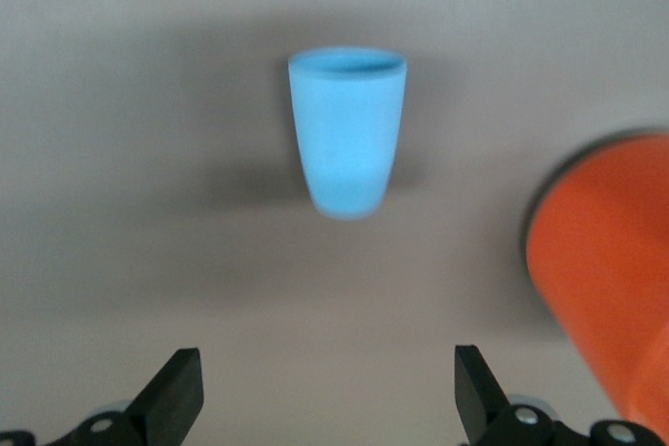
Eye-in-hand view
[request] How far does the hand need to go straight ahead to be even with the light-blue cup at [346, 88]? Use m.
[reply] 0.107
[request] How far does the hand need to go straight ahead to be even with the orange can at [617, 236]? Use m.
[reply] 0.106
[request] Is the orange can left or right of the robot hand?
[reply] right
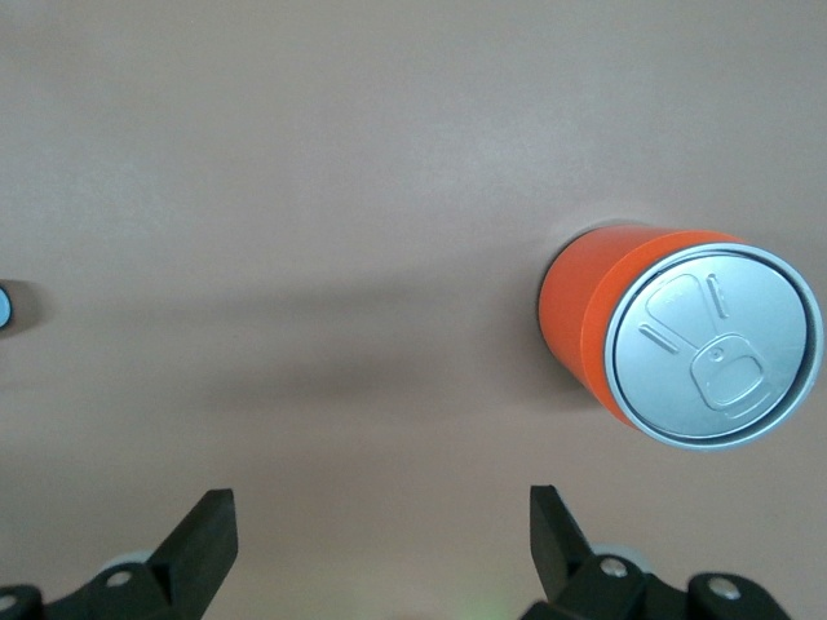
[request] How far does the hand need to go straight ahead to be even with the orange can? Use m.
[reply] 0.215
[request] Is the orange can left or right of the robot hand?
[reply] right
